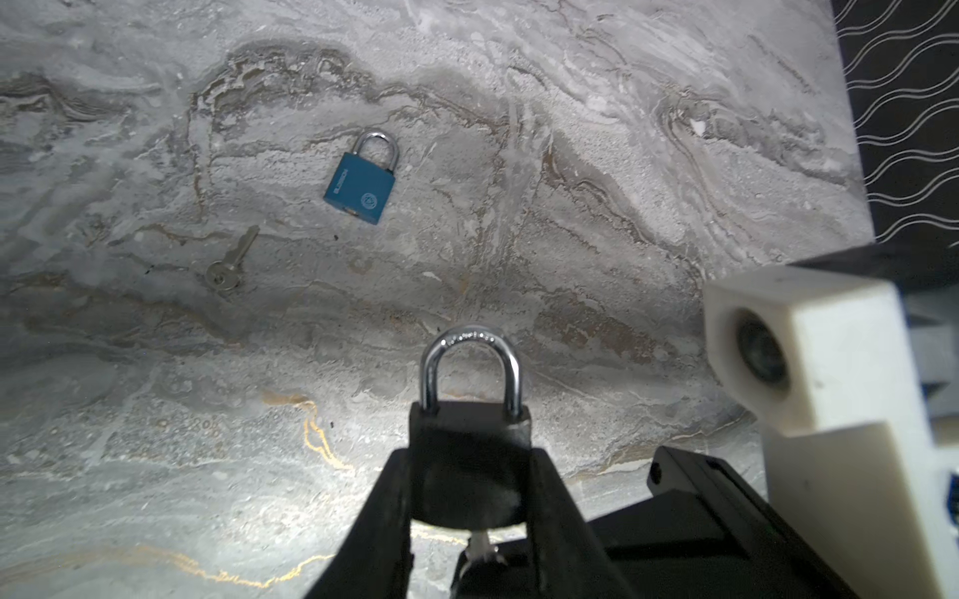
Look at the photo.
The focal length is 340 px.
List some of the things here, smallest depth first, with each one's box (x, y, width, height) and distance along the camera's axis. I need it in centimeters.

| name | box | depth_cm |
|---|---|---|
| metal key | [205, 225, 54, 66] | 20.5 |
| blue padlock | [324, 130, 75, 95] | 22.6 |

